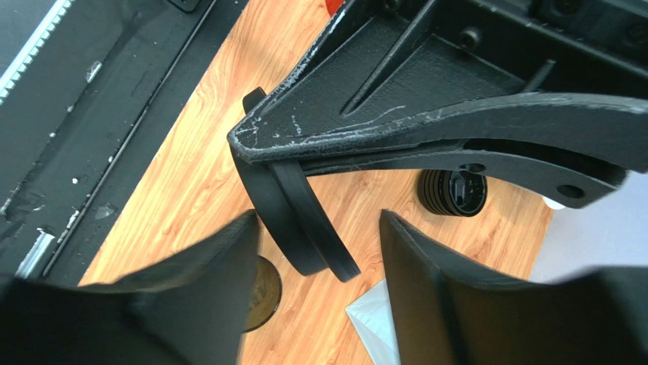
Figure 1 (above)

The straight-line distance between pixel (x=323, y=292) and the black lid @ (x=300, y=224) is 41.7 cm.
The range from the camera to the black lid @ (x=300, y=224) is 10.7 cm.
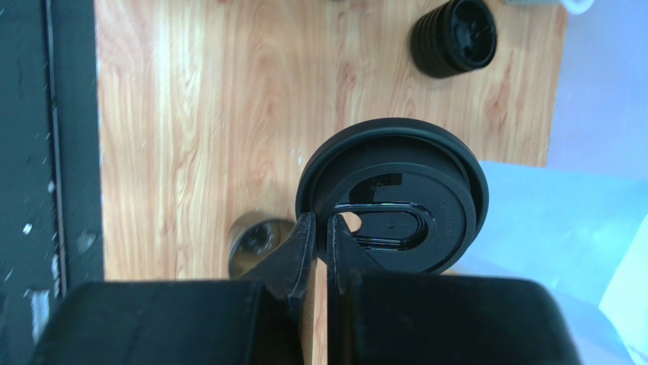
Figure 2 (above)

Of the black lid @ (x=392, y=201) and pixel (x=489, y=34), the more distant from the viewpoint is pixel (x=489, y=34).
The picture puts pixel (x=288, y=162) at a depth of 40.4 cm.
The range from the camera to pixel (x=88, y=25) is 30.6 cm.
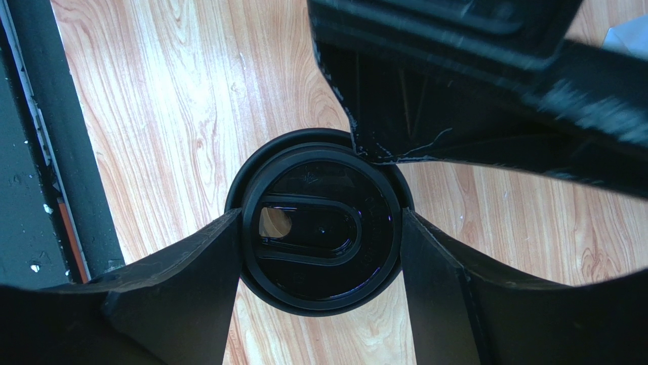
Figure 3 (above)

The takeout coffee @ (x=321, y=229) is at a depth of 14.4 cm.
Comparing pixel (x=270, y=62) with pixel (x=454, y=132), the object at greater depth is pixel (x=270, y=62).
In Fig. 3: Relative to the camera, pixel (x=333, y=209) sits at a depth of 14.2 cm.
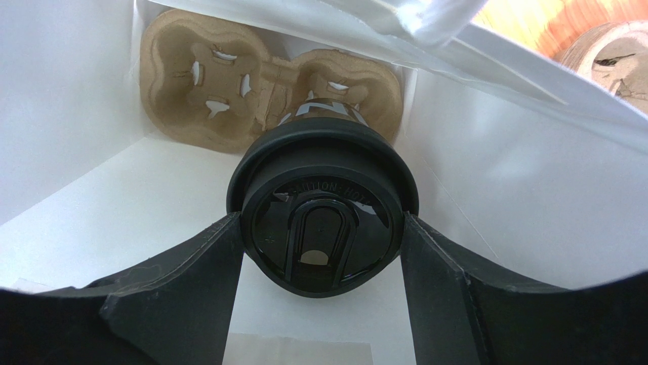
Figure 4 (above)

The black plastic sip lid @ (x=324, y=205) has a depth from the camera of 13.7 cm.
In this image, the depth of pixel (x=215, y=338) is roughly 10.2 cm.
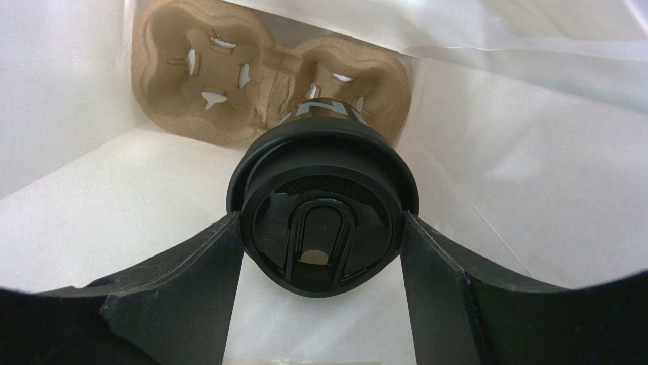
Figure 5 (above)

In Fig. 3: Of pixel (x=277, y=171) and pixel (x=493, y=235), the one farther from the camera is pixel (x=493, y=235).
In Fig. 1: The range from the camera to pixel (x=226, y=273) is 9.7 cm.
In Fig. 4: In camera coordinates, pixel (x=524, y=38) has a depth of 29.7 cm.
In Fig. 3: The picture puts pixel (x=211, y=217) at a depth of 24.2 cm.
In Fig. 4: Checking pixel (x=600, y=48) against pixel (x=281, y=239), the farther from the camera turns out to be pixel (x=600, y=48).
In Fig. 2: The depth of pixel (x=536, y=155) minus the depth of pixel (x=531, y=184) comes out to 27.4 cm.
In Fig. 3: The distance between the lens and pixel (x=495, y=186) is 25.8 cm.
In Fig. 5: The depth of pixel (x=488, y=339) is 6.5 cm.
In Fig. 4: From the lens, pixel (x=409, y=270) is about 11.8 cm away.
